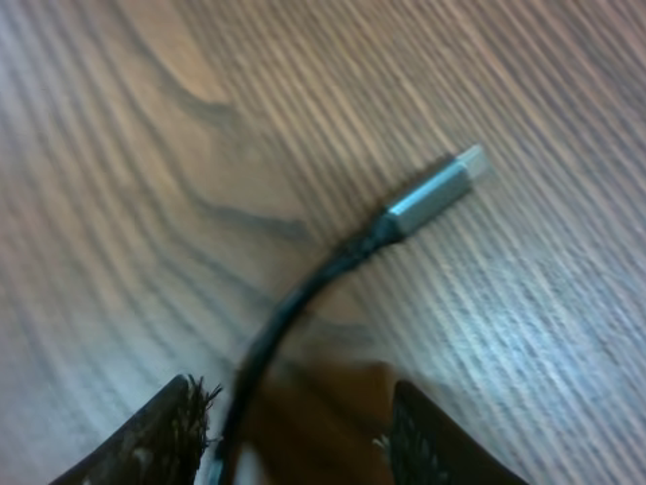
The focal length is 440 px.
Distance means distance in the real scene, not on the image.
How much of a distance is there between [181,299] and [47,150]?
0.060 metres

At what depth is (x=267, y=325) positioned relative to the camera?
0.363 ft

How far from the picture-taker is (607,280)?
104 millimetres

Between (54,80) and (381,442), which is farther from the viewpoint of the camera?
(54,80)

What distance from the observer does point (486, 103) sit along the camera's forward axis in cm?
11.2

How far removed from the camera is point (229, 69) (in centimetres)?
12.0

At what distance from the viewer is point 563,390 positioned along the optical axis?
0.335 feet

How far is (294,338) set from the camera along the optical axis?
109mm

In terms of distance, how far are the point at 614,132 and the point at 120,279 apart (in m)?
0.131

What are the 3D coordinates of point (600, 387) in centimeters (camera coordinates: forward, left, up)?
(10.2, -6.3, -3.3)

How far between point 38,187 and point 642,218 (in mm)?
158

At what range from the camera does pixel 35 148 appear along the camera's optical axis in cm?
12.3

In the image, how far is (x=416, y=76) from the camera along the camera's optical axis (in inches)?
4.50

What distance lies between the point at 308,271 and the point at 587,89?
0.082 metres

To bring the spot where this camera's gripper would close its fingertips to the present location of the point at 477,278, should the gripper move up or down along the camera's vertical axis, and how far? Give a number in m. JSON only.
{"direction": "up", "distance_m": 0.026}

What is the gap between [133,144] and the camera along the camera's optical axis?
120mm

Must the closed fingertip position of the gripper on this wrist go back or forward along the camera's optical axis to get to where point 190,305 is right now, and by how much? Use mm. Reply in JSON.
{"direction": "forward", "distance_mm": 18}

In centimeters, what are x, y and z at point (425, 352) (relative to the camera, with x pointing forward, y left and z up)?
(10.6, -2.5, -2.6)

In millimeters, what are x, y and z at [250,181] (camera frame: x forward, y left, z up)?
(115, 19, 16)

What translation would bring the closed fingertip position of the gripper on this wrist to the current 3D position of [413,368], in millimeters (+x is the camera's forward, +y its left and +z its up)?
(11, -26, 4)

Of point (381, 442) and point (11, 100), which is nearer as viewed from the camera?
point (381, 442)

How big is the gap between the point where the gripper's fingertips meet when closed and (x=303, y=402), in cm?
1.3

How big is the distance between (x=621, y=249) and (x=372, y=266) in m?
0.058

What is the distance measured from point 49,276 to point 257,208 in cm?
6.2
